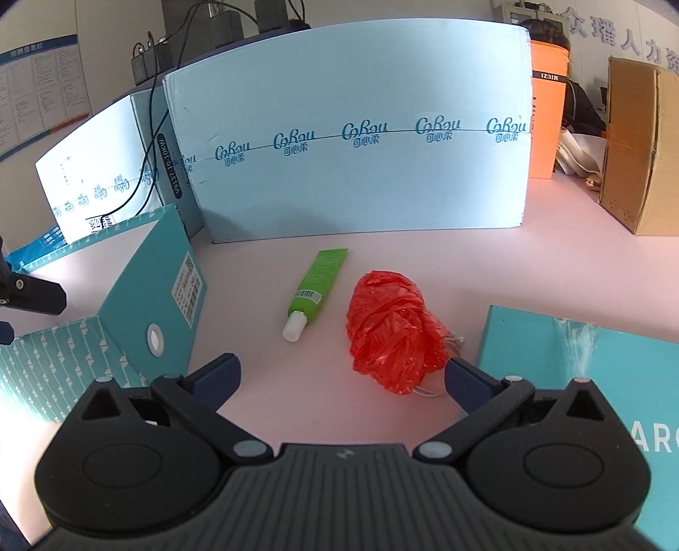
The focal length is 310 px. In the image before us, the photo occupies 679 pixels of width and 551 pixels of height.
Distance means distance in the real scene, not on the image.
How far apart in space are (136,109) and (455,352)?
50.9 centimetres

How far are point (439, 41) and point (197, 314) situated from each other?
15.79 inches

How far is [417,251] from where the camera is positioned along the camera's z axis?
368 millimetres

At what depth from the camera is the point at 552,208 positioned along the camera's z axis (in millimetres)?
423

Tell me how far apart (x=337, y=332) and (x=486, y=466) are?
236 mm

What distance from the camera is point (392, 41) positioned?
26.6 cm

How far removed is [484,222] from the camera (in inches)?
15.27

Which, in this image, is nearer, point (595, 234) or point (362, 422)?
point (362, 422)

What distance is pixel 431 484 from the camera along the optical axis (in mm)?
45

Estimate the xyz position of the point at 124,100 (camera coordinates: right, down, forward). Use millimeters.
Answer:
(-321, -268, 326)

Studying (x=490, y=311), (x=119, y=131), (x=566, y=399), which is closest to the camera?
(x=566, y=399)

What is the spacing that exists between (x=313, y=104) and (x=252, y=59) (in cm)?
9.7

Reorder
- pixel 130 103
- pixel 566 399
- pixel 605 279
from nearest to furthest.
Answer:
pixel 566 399 < pixel 605 279 < pixel 130 103

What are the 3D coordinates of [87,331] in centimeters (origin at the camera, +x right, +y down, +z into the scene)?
(-16.6, 3.2, 15.5)

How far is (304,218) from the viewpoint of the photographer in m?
0.42

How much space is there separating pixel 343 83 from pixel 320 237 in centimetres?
20.7

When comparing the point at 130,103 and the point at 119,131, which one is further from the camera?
the point at 119,131

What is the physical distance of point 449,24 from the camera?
9.56 inches

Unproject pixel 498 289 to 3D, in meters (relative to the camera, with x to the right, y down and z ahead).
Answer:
(0.159, 0.008, 0.295)

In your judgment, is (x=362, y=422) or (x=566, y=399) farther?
(x=362, y=422)

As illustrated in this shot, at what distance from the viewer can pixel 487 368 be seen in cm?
18.8

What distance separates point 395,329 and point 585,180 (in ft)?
2.10

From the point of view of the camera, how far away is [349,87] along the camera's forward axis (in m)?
0.31
